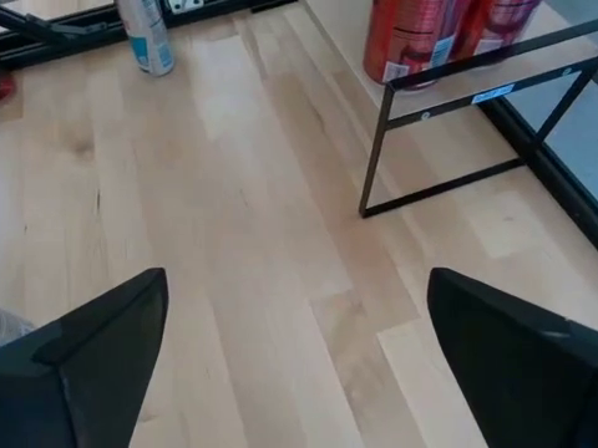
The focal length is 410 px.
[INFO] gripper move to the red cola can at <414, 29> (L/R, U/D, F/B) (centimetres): 9.2 right, 8.3 up, 20.5 forward
